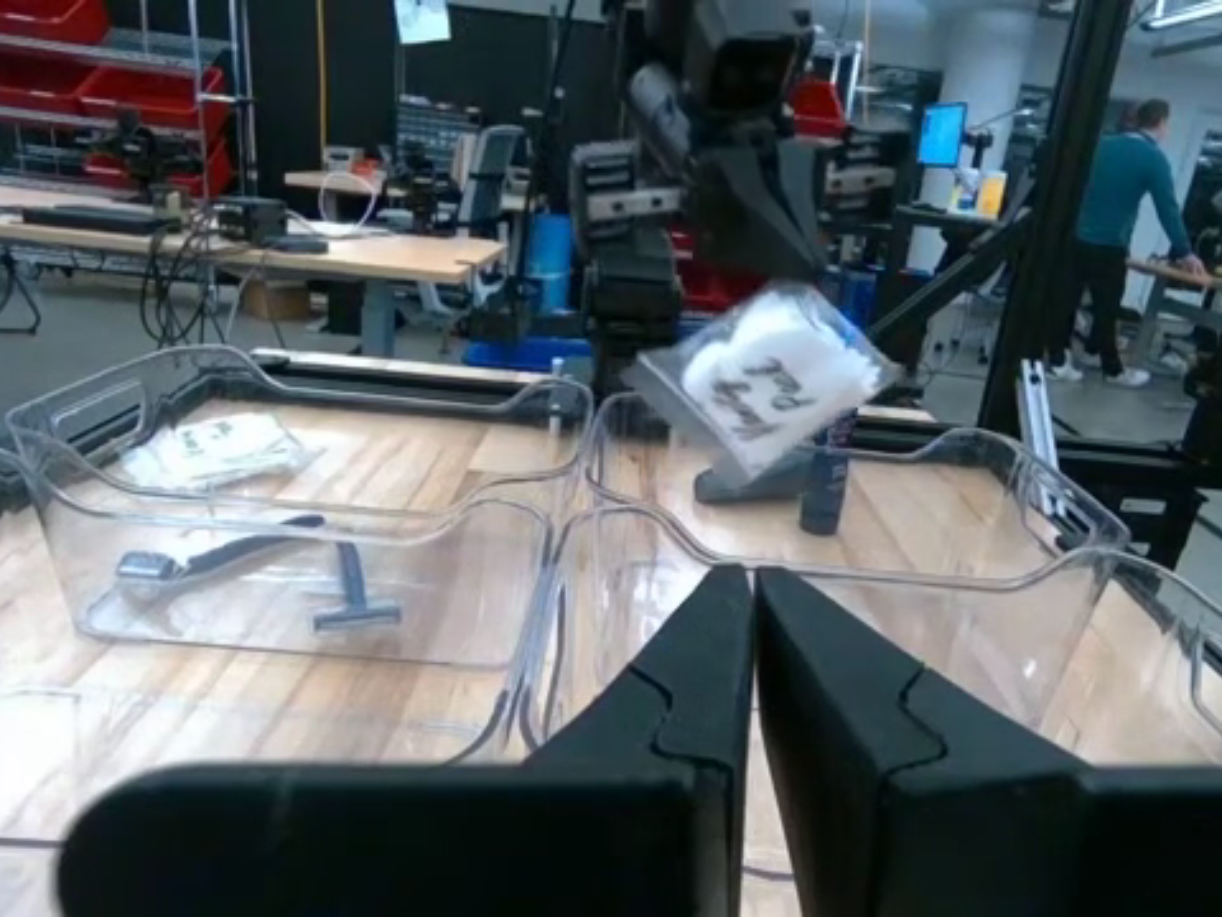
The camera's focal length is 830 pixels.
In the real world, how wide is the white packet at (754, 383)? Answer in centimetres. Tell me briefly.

Width-wise, the white packet at (754, 383) comes in at 9.7 centimetres.

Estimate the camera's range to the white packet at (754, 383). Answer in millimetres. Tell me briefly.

The distance from the camera to the white packet at (754, 383) is 389 millimetres.

